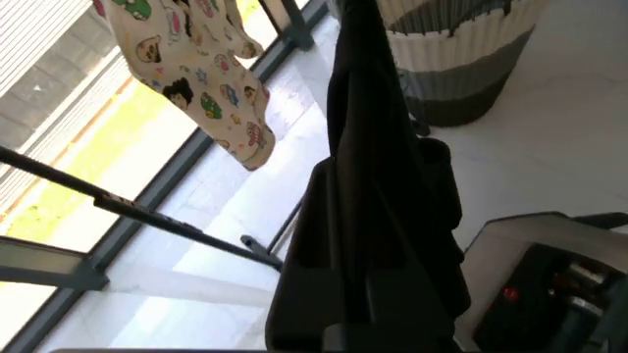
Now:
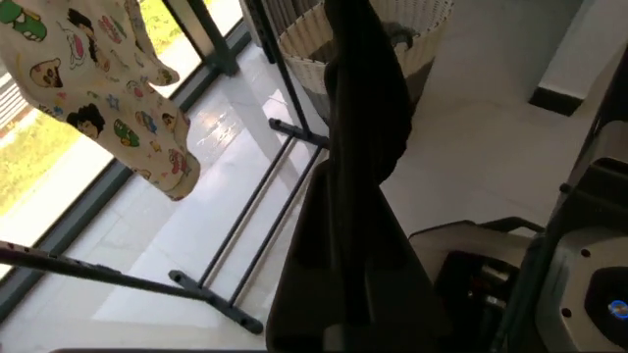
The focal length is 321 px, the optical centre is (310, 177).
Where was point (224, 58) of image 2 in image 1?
[299, 31]
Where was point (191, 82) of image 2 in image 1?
[268, 57]
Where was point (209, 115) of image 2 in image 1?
[282, 89]
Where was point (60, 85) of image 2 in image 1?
[159, 60]
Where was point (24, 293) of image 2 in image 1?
[125, 241]
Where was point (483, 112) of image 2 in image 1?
[590, 89]
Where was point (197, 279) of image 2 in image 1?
[266, 246]
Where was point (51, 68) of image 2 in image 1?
[152, 44]
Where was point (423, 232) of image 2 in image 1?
[501, 221]
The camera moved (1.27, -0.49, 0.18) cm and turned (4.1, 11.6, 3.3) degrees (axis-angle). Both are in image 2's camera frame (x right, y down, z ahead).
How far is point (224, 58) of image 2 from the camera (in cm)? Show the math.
Same point in image 1: (299, 31)
Lens distortion: small
Corrected for the turn = (299, 31) rotated by (-4.1, -11.6, -3.3) degrees = (226, 57)
Parallax in x = 226 - 224 = 2 px, too small to triangulate
Depth: about 157.6 cm
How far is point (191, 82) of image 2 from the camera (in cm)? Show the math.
Same point in image 1: (268, 57)
Lens distortion: small
Corrected for the turn = (268, 57) rotated by (-4.1, -11.6, -3.3) degrees = (195, 82)
Parallax in x = 195 - 191 = 4 px, too small to triangulate
Depth: about 159.0 cm
